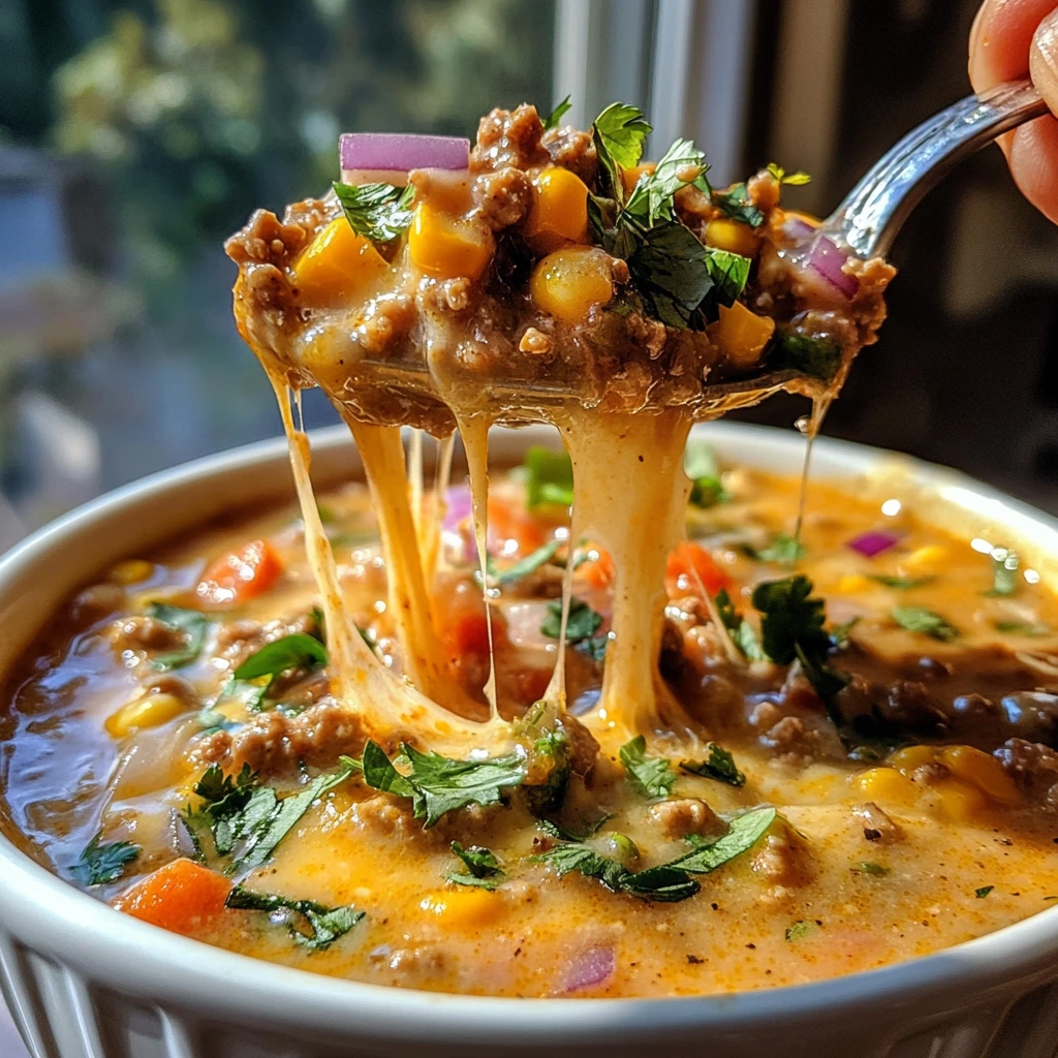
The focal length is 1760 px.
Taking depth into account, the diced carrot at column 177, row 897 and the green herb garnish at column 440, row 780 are 30 mm apart.
